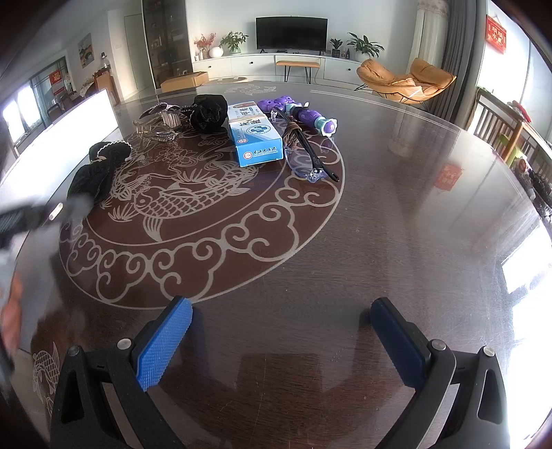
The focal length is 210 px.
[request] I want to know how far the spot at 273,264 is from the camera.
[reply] approximately 132 millimetres
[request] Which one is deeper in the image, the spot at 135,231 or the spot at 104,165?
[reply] the spot at 104,165
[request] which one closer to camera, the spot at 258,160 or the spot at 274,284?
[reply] the spot at 274,284
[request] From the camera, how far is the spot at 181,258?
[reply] approximately 134 millimetres
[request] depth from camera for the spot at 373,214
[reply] approximately 157 millimetres
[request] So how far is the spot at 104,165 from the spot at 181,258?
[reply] approximately 168 millimetres
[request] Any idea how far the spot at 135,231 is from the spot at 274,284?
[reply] approximately 123 millimetres
